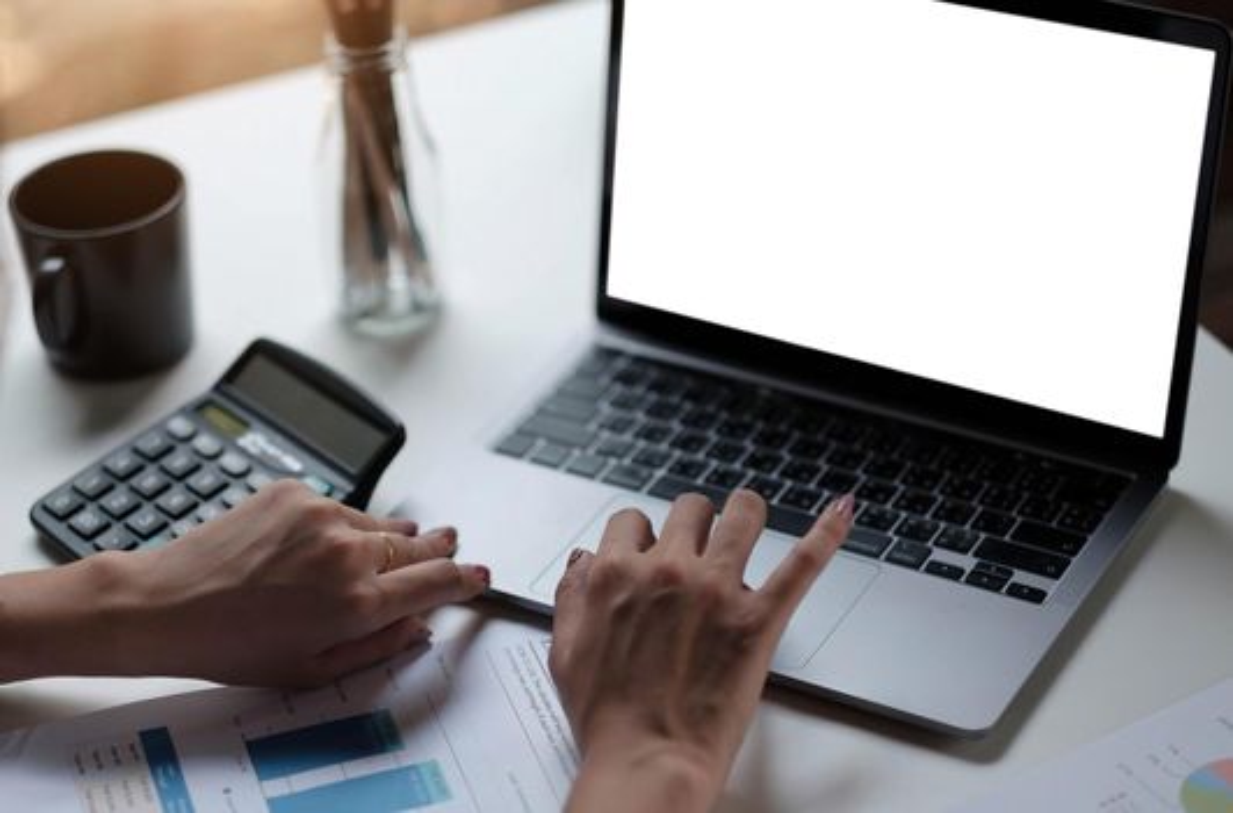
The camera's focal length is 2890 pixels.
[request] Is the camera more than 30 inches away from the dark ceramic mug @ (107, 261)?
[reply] yes
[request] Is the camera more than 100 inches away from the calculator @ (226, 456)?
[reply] no
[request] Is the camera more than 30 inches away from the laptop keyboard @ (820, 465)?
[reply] yes
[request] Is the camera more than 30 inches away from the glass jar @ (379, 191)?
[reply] yes
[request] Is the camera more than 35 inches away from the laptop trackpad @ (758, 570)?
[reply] yes
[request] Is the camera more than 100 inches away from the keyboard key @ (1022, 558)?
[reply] no
